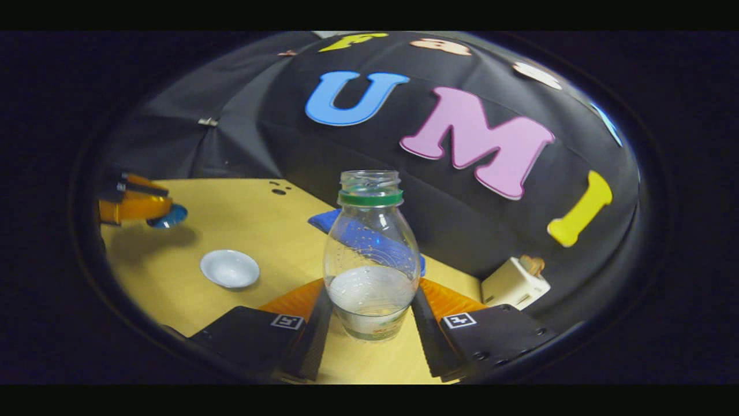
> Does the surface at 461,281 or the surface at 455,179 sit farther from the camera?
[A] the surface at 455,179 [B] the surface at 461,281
B
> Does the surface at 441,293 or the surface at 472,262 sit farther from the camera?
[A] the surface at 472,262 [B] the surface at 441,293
A
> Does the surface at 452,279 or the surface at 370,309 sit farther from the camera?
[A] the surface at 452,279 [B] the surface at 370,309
A
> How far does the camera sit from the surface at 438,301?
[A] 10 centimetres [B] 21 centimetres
A
